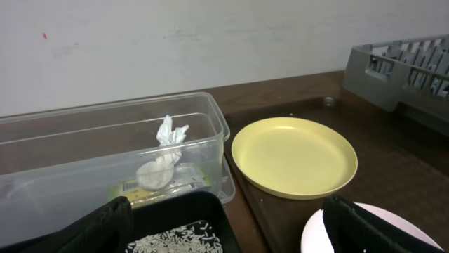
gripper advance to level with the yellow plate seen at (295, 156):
234 millimeters
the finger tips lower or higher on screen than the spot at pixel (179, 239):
Higher
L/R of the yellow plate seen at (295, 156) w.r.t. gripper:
Right
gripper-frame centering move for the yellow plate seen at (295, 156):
109 millimeters right and 129 millimeters down
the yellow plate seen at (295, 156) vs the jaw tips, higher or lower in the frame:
Higher
